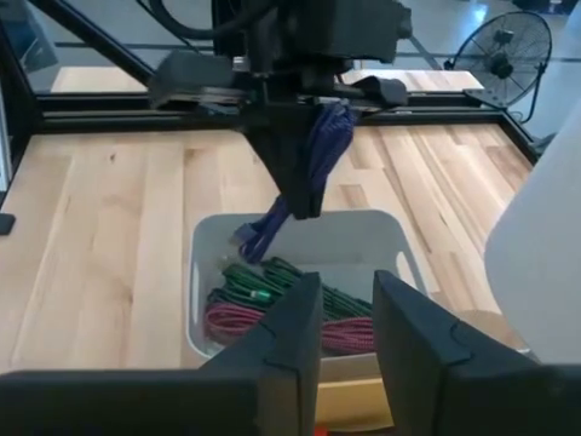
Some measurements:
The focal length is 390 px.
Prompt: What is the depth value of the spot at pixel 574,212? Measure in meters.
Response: 0.164

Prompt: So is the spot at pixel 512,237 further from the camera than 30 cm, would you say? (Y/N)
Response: N

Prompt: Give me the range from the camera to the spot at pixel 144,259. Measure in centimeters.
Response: 41.9

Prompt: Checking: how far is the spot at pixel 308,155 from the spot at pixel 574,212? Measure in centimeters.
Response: 15.0

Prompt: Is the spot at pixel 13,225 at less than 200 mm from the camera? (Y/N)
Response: N

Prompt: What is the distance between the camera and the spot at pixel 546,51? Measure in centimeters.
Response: 215.6

